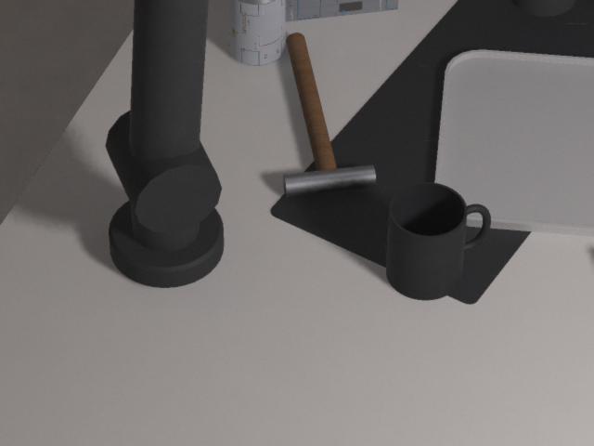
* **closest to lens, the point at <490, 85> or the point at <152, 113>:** the point at <152, 113>
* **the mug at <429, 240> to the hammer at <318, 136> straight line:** 0.29 meters
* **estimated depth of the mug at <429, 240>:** 2.62 meters
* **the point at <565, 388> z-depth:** 2.60 meters
